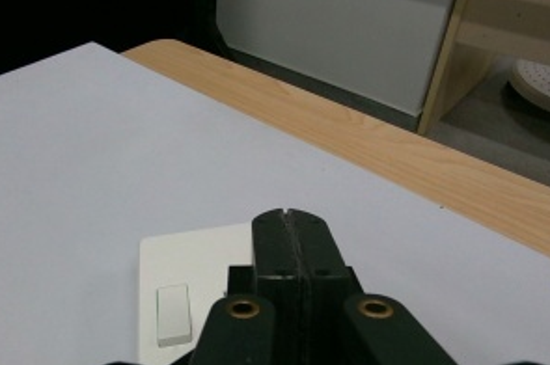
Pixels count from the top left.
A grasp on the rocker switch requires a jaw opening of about 1.4 centimeters.
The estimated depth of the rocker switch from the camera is 17.4 centimeters.
